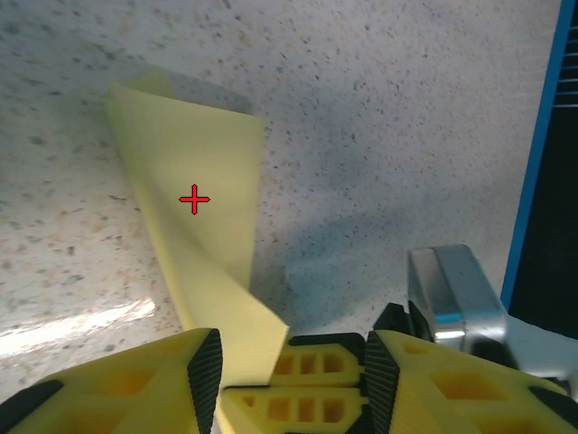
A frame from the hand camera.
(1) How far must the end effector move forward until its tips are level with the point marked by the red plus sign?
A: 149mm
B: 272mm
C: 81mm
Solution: C
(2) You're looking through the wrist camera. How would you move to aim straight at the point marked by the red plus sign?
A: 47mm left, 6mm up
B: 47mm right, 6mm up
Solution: A
